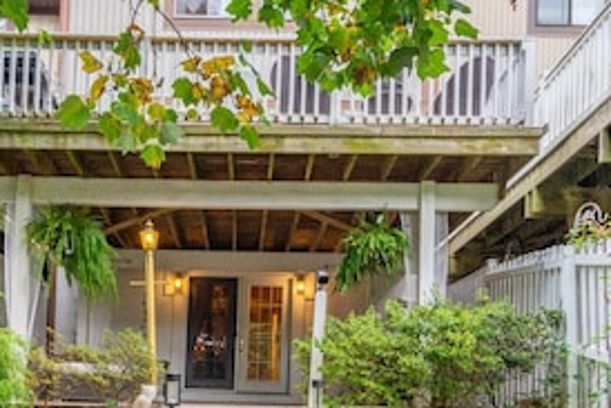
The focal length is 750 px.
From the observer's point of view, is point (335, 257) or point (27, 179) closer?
point (27, 179)

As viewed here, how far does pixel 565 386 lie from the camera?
6.92 meters

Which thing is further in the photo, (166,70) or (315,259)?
(315,259)

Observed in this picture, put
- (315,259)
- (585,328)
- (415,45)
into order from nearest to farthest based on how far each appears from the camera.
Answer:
(415,45) < (585,328) < (315,259)

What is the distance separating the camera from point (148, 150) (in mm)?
2619

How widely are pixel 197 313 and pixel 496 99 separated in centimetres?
537

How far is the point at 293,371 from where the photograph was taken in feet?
35.0

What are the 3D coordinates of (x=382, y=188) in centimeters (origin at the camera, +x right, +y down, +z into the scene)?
(74, -14, 776)

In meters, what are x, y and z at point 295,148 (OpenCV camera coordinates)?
(-0.11, -0.49, 6.85)

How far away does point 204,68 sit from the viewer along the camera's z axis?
113 inches

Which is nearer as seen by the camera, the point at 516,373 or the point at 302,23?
the point at 302,23

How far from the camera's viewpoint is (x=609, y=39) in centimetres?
744

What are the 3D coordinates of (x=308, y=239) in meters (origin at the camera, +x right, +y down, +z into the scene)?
(0.01, 0.51, 10.41)

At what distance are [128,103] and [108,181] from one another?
5.12 meters

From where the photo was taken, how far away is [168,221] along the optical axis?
9.64 meters

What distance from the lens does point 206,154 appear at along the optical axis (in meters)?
7.01

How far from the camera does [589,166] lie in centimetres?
839

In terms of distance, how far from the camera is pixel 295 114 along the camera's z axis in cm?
703

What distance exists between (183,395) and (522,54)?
6155mm

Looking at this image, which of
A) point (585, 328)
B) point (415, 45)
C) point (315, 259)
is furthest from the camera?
point (315, 259)

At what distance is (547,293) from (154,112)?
5674mm

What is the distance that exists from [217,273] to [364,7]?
26.7 feet

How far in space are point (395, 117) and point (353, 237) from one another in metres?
1.58
